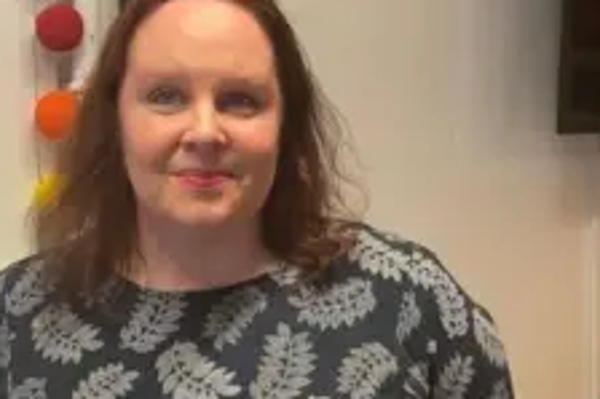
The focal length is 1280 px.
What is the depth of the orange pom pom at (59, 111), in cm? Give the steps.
Edges: (56, 89), (56, 140)
Actual size: about 7.4 cm
Size in pixels = 140 - 89 = 51 px
Distance from the camera = focal length * actual size / size in pixels = 1280 * 7.4 / 51 = 185.7 cm
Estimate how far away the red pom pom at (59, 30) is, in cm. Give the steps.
Edges: (59, 2), (59, 53)
Actual size: about 7.3 cm
Size in pixels = 53 - 2 = 51 px
Distance from the camera = focal length * actual size / size in pixels = 1280 * 7.3 / 51 = 183.2 cm
